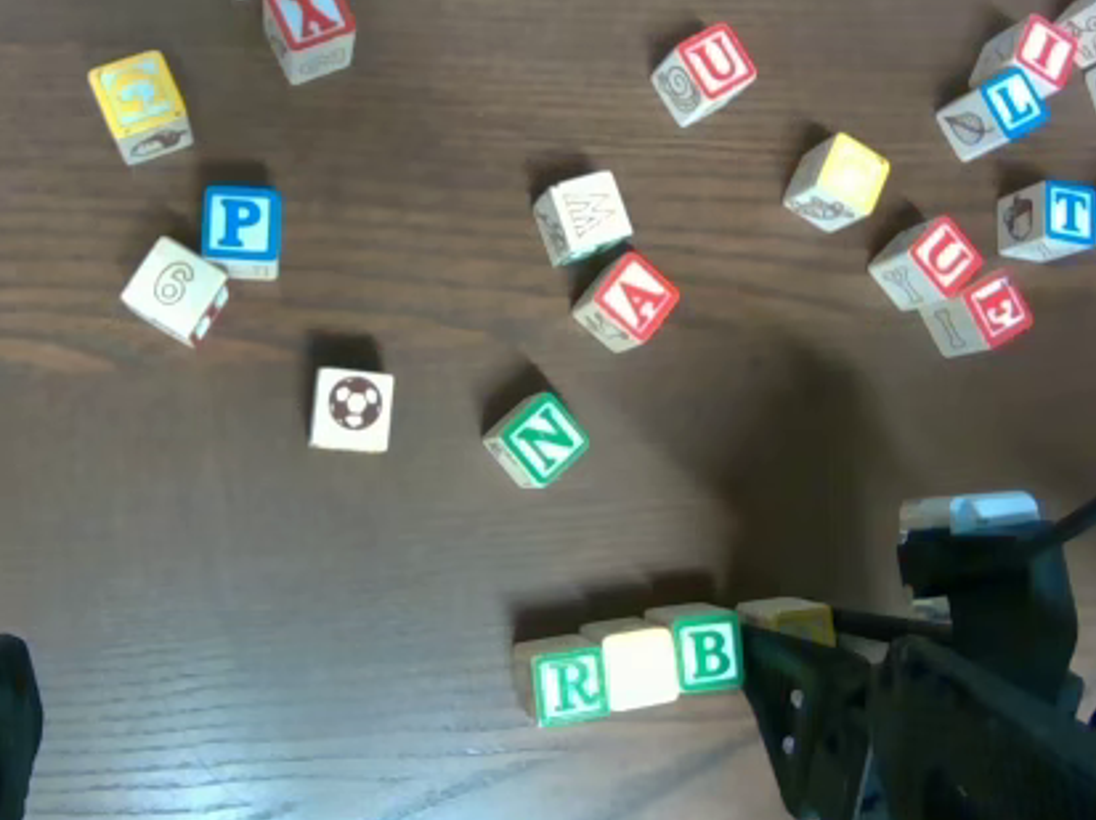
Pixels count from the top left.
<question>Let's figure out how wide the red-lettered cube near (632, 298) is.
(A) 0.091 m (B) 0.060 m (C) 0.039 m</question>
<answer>C</answer>
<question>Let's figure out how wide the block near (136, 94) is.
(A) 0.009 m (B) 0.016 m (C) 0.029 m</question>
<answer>C</answer>
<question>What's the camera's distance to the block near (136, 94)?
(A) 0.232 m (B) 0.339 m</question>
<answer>B</answer>
